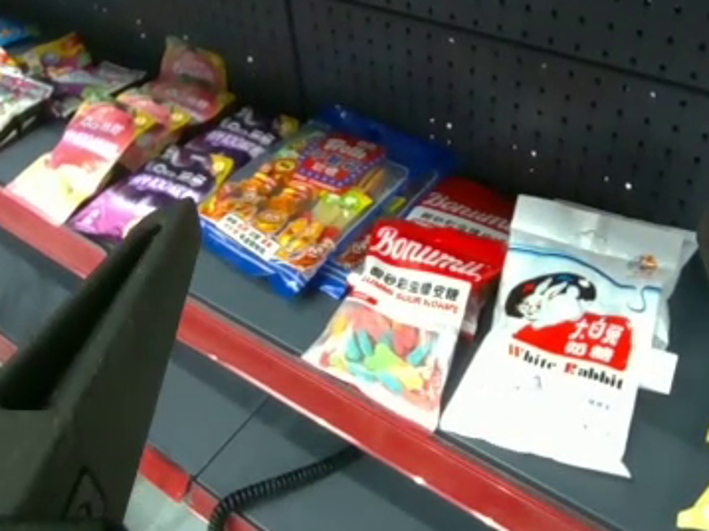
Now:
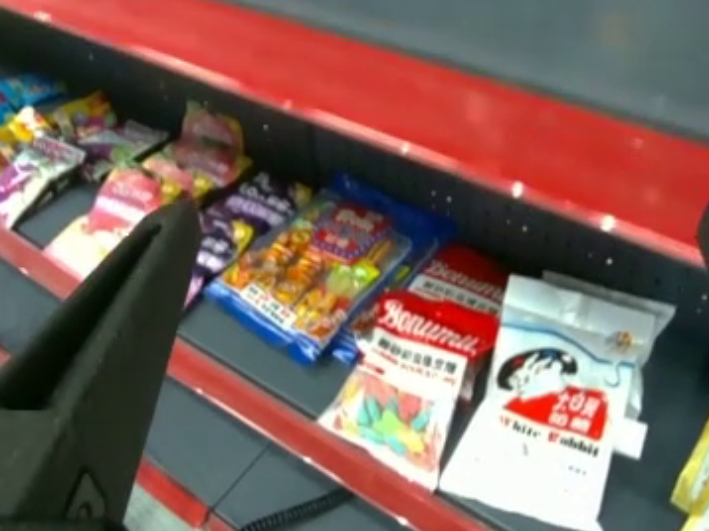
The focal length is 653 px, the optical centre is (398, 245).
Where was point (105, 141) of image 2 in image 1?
[77, 81]
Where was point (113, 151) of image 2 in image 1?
[85, 90]
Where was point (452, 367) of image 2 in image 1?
[454, 294]
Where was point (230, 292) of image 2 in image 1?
[206, 223]
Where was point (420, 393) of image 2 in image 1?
[418, 324]
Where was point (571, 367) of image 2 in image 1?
[589, 292]
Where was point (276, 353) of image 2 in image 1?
[256, 286]
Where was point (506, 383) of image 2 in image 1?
[515, 310]
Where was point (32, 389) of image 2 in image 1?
on the gripper
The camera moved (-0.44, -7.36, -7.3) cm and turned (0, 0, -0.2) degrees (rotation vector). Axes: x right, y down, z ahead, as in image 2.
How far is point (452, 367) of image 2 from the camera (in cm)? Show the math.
Match in image 1: (454, 294)
Lens distortion: small
Corrected for the turn = (454, 294) rotated by (0, 0, 0.2) degrees = (454, 294)
Disparity in y = 294 - 367 = -73 px
Pixels from centre = 294 - 245 = 49 px
Depth = (focal length * move down - pixels from centre * move ahead) / disparity = (653 * (-7.36) - 49 * (-7.3)) / (-73) = (-4806.08 - (-357.7)) / (-73) = -4448.38 / (-73) = 60.9 cm
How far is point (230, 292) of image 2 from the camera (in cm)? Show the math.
Match in image 1: (206, 223)
Lens distortion: small
Corrected for the turn = (206, 223) rotated by (0, 0, 0.2) degrees = (206, 222)
Disparity in y = 222 - 292 = -70 px
Pixels from centre = 222 - 245 = -23 px
Depth = (focal length * move down - pixels from centre * move ahead) / disparity = (653 * (-7.36) - (-23) * (-7.3)) / (-70) = (-4806.08 - 167.9) / (-70) = -4973.98 / (-70) = 71.1 cm
